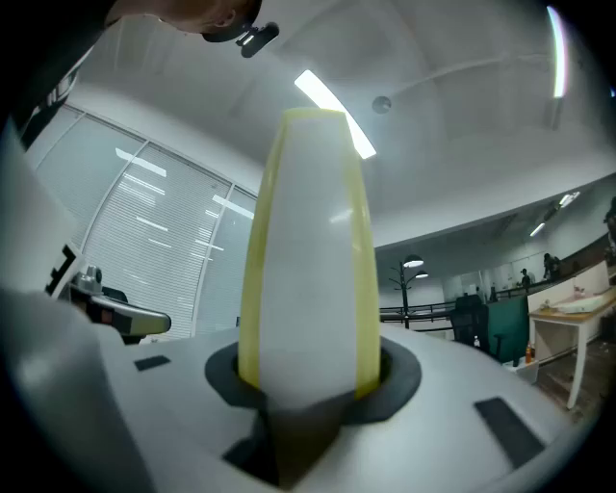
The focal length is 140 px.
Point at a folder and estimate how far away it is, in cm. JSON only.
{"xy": [308, 261], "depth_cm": 6.6}
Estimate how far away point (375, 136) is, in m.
2.04
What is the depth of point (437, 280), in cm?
275.8
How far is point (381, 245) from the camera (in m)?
2.39
